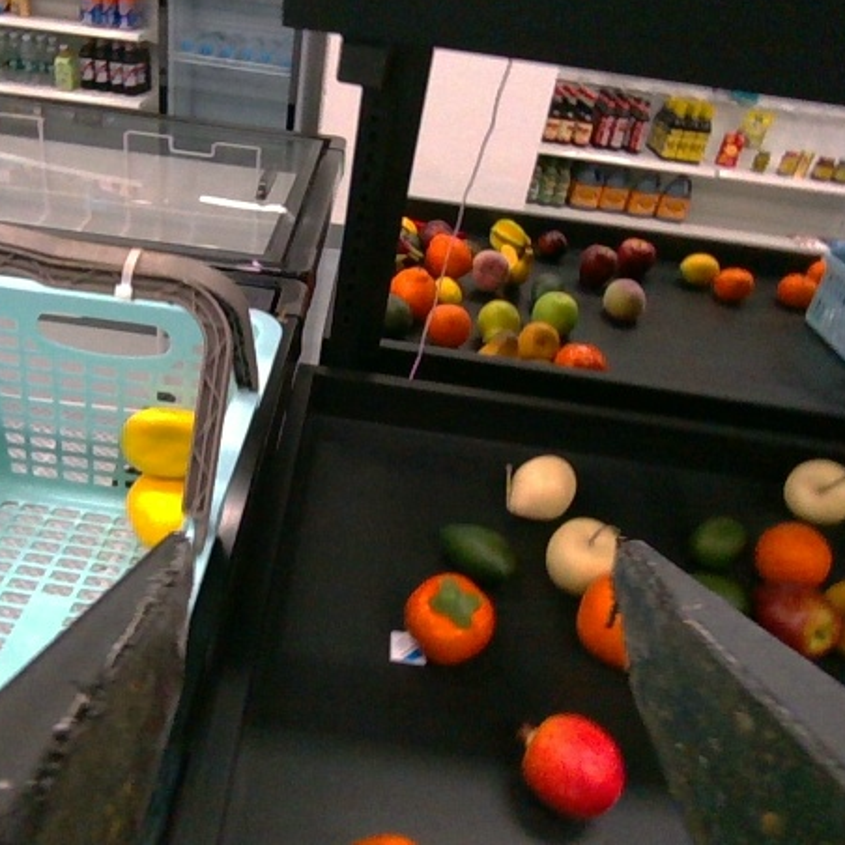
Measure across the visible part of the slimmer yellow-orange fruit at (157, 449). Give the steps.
Physical span ≈ 5.2 cm
Opposite edges: (157, 408), (157, 477)
Span in pixels = 477 − 408 = 69 px
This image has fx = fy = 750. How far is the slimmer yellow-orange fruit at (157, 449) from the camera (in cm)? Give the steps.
Depth = focal length × physical span / span in pixels = 750 × 5.2 / 69 = 56.5 cm
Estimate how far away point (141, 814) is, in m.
0.09
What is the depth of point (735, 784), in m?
0.07
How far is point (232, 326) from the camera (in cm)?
36.4
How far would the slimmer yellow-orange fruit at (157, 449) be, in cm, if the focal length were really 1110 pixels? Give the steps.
Depth = focal length × physical span / span in pixels = 1110 × 5.2 / 69 = 83.7 cm
